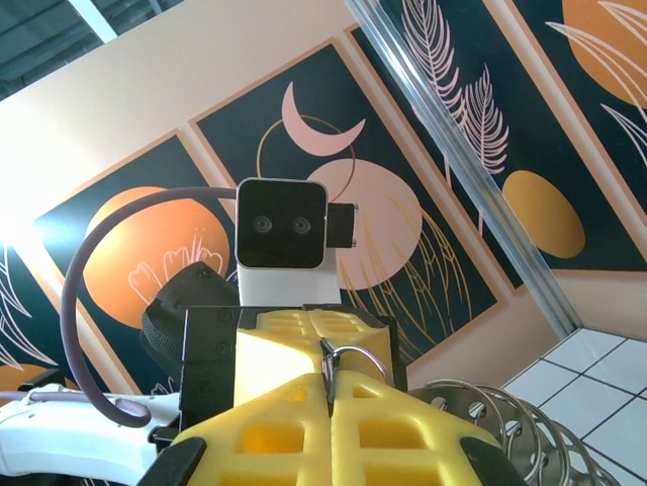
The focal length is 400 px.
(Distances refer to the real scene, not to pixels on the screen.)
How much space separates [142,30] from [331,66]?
358 mm

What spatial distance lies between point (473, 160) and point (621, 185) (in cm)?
28.5

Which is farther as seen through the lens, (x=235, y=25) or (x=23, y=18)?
(x=23, y=18)

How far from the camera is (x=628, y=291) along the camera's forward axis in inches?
24.14

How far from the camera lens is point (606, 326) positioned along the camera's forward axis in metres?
0.71

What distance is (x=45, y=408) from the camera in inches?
13.02

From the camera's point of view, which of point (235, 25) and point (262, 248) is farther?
point (235, 25)

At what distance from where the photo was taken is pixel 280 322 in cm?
14.0

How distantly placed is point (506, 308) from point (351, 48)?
0.60 metres

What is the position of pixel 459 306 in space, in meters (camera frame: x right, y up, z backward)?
(0.269, -0.116, -0.786)

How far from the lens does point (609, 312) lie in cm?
68.4

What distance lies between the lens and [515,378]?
0.73 meters

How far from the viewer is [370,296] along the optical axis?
30.33 inches

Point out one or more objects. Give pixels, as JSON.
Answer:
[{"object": "keyring", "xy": [371, 356]}]

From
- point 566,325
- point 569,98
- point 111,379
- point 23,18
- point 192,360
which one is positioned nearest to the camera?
point 192,360

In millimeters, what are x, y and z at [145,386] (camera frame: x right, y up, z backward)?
(-323, -252, -720)

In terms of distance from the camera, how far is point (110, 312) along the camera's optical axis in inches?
28.25

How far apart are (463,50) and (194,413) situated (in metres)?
0.66
